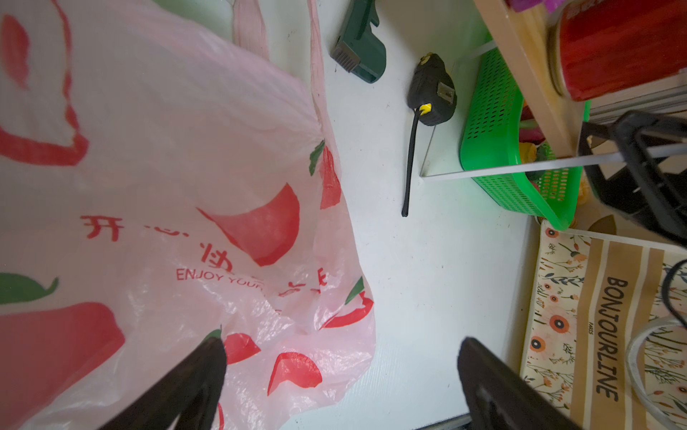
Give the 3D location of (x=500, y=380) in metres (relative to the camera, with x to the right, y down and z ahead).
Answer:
(0.047, 0.046, 0.071)

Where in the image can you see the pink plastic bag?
(167, 186)

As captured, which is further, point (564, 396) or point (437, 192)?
point (564, 396)

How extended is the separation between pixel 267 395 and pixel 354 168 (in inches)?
8.66

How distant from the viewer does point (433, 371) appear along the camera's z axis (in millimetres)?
365

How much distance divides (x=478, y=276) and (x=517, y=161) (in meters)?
0.20

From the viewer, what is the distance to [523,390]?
0.07 m

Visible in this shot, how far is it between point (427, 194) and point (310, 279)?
0.26 m

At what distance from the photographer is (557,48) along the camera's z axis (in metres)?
0.19

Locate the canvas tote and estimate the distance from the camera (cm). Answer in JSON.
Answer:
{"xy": [602, 297], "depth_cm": 46.5}

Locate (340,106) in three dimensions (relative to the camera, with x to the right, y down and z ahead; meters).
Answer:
(-0.003, -0.113, 0.268)

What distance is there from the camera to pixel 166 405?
6.4cm

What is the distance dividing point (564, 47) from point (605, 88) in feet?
0.15

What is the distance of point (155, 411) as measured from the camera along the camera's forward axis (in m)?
0.06

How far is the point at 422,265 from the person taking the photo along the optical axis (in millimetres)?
349

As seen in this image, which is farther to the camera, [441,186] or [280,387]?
[441,186]

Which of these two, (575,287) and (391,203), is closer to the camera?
(391,203)

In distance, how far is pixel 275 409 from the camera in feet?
0.67

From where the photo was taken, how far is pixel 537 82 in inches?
7.55
